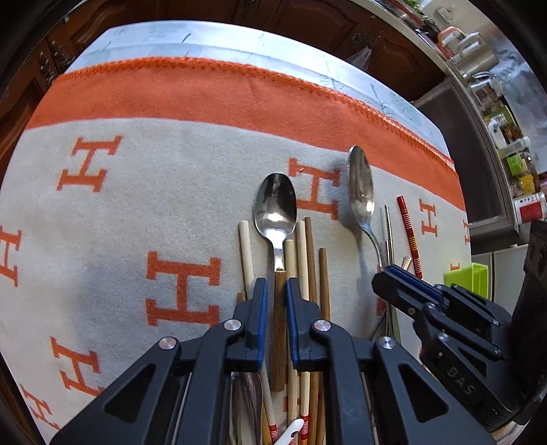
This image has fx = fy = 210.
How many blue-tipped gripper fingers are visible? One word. Two
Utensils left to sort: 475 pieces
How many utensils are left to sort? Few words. 475 pieces
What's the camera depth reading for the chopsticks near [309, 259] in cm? It's about 14.1 cm away.
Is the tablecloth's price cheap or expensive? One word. Unknown
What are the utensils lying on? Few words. A white and orange patterned cloth
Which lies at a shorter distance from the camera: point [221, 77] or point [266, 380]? Point [266, 380] is closest.
